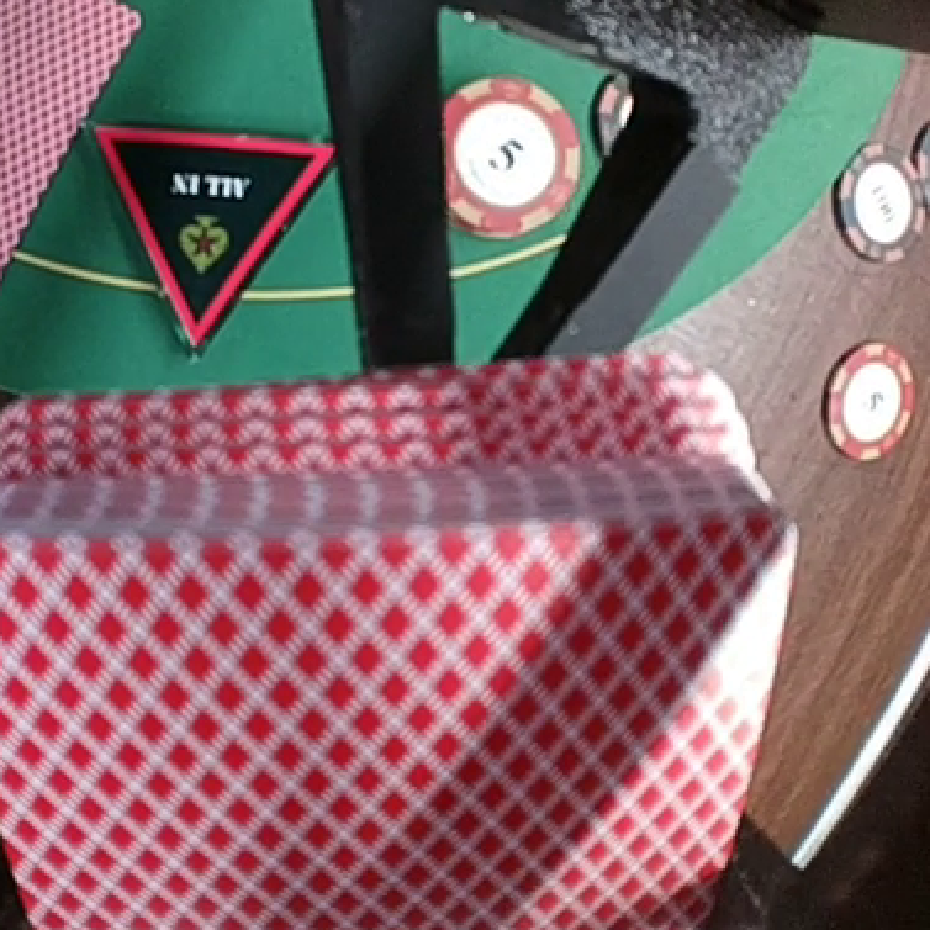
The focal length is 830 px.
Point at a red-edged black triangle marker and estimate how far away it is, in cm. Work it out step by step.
Pixel: (213, 198)
Opposite edges: (199, 351), (215, 135)
Size in pixels = √((215 - 199)² + (351 - 135)²) = 217 px
True size ≈ 5.5 cm
Depth = focal length × true size / size in pixels = 830 × 5.5 / 217 = 21.0 cm
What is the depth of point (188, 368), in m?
0.22
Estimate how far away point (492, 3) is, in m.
0.08
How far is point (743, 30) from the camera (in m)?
0.09
